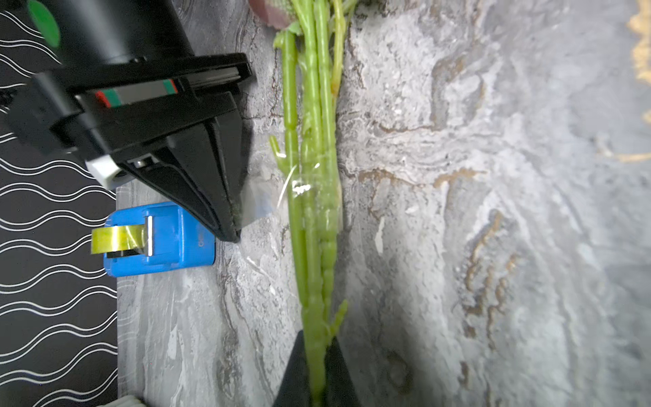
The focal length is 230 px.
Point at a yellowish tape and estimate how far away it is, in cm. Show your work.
Position in the image: (116, 238)
Edge pixels: (117, 226), (119, 250)
Apparent span = √((119 − 117)² + (250 − 226)²) = 24 px
Actual span ≈ 1.7 cm
Depth = focal length × actual span / apparent span = 230 × 1.7 / 24 = 16.3 cm
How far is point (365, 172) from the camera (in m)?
0.100
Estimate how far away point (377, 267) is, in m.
0.097
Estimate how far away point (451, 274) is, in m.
0.080
